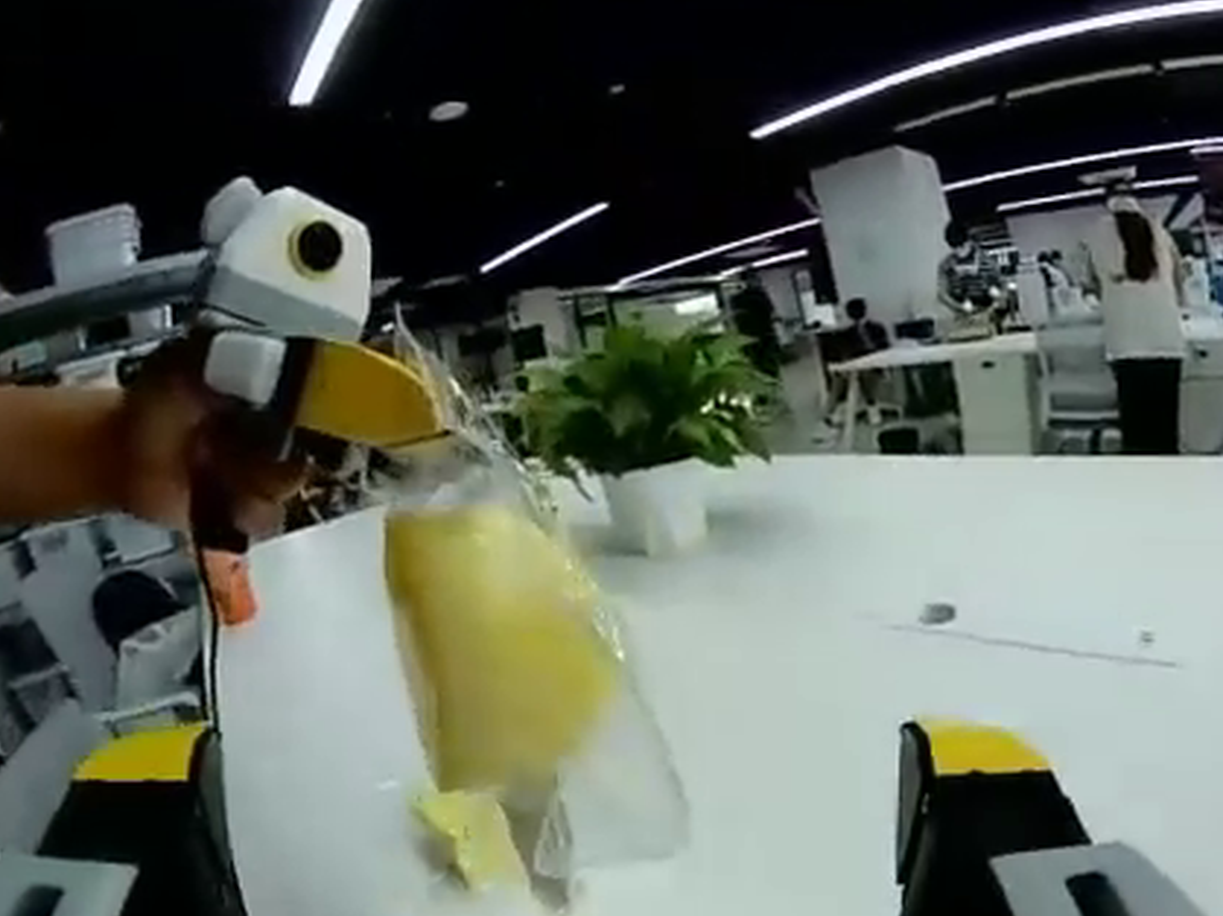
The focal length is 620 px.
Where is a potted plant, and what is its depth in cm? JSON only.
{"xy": [652, 409], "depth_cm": 80.3}
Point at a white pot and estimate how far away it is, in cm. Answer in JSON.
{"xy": [658, 506], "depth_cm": 83.7}
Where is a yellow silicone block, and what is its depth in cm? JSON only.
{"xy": [515, 666], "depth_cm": 13.4}
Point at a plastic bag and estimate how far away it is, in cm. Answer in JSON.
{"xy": [535, 722], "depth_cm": 13.4}
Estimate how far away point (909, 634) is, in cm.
47.3
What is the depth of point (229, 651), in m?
0.805
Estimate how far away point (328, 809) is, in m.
0.409
